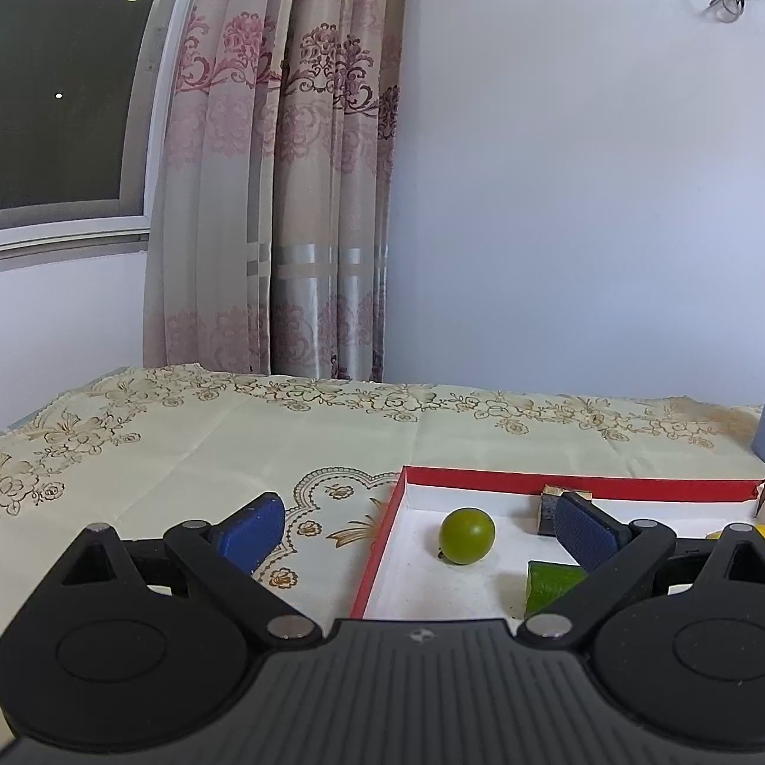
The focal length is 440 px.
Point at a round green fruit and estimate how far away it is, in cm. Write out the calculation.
Position in the image: (467, 536)
Edge pixels: (438, 536), (495, 536)
Apparent span = 495 - 438 = 57 px
Physical span ≈ 3.4 cm
Distance = focal length · physical span / apparent span = 440 · 3.4 / 57 = 26.2 cm
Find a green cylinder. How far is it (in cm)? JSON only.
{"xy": [548, 586], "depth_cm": 20.1}
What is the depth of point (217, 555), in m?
0.081
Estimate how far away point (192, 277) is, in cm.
71.5
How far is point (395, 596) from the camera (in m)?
0.230
